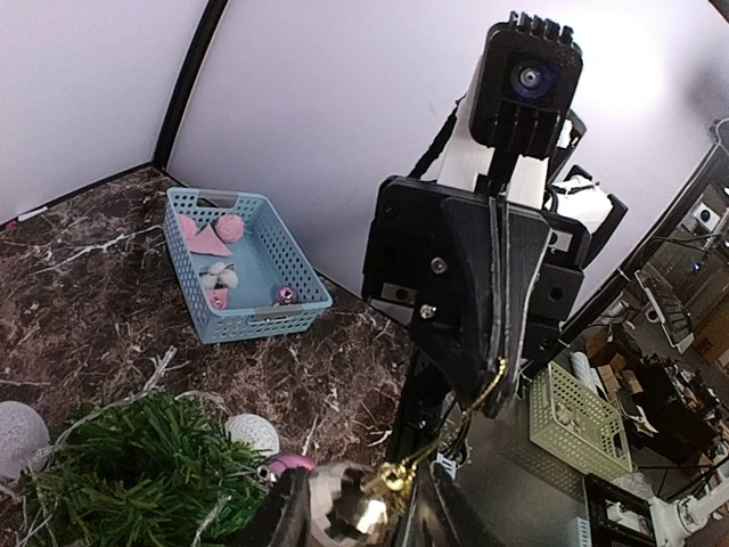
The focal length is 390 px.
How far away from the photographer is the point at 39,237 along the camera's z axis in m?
0.49

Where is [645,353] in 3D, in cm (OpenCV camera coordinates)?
(287.7, 78.0, 308.8)

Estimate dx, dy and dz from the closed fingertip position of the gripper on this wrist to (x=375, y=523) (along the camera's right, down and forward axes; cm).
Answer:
(0.3, 1.8, 0.6)

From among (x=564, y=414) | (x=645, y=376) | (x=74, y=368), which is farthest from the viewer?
(x=645, y=376)

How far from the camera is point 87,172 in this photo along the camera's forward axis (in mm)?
634

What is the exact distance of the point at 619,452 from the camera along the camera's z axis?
2.363 feet

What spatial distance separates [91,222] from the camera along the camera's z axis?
0.57 meters

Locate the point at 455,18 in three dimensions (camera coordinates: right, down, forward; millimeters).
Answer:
(178, -457, 580)

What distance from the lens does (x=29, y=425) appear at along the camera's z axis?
16.5cm

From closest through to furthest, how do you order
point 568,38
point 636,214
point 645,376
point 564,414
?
point 568,38, point 636,214, point 564,414, point 645,376

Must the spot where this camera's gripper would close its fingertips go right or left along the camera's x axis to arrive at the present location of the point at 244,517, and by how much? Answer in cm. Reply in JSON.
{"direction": "left", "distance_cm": 5.6}

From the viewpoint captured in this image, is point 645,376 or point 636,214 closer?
point 636,214

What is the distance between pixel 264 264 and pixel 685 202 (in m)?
0.85

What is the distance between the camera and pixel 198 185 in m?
0.87

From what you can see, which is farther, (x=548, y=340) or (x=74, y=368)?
(x=74, y=368)

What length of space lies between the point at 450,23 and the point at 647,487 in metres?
3.18

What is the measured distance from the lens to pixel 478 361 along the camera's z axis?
3.84 inches

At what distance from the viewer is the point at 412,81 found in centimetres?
65.5

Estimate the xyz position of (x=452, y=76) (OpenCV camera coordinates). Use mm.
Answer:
(177, -358, 632)

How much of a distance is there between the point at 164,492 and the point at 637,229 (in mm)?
849

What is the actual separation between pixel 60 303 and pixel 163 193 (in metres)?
0.37

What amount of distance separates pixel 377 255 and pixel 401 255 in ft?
0.04

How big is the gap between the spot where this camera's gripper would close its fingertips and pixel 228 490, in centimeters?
10.1

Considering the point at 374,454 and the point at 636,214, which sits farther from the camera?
the point at 636,214

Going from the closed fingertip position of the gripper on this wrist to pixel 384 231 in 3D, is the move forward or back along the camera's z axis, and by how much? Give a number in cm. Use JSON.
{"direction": "forward", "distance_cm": 7.7}

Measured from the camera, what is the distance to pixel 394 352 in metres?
0.73

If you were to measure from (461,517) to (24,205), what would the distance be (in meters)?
0.77
